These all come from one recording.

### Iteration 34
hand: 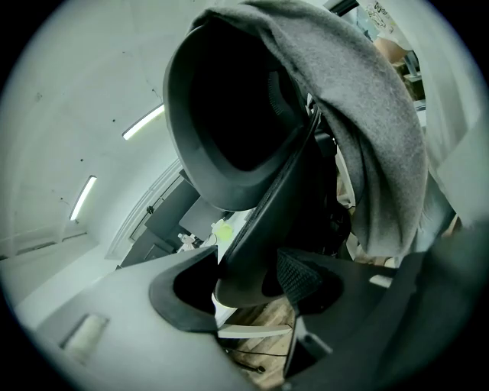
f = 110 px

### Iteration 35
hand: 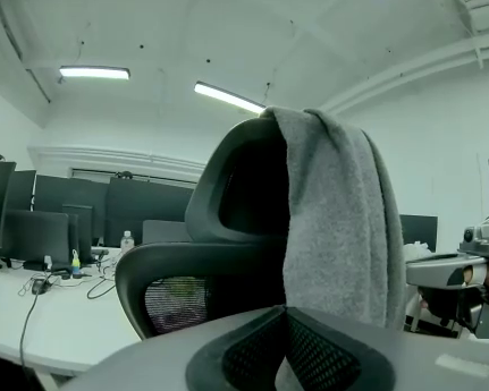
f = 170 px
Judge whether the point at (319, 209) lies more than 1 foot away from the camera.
no
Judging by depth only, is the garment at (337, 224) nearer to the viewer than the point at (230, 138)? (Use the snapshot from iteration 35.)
yes
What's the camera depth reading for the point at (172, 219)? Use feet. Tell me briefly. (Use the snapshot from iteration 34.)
Around 2.8 feet.
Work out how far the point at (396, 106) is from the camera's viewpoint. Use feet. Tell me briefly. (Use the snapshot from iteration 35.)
About 5.1 feet from the camera.
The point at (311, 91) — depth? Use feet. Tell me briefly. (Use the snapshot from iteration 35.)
About 8.5 feet.
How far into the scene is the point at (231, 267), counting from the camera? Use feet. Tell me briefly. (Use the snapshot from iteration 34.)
About 0.3 feet.
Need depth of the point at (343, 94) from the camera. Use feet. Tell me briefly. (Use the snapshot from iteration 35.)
About 6.3 feet.
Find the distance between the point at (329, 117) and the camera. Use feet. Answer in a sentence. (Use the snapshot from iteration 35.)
I'd estimate 0.5 feet.
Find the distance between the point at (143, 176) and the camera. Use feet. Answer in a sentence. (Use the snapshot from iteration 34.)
The camera is 7.8 feet from the point at (143, 176).
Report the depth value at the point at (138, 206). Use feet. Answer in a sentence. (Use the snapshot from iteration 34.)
It's about 7.5 feet away.
